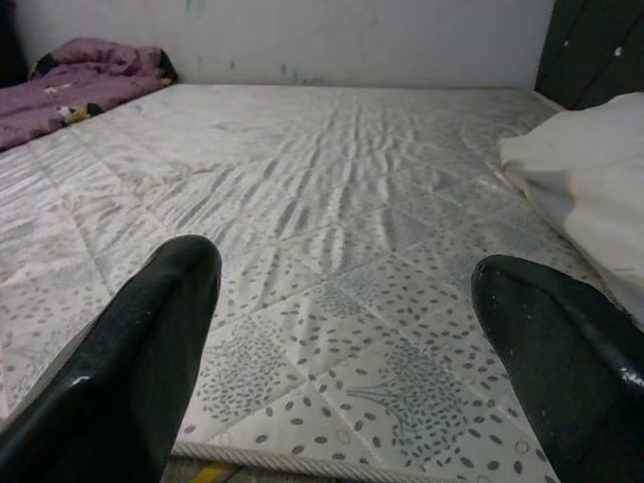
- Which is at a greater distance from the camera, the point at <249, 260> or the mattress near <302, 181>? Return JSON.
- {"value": "mattress near <302, 181>"}
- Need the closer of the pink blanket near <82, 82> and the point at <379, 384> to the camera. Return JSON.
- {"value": "point at <379, 384>"}
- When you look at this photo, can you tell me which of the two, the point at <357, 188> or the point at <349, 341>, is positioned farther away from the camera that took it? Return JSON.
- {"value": "point at <357, 188>"}
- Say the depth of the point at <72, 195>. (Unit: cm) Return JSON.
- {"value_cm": 63.9}
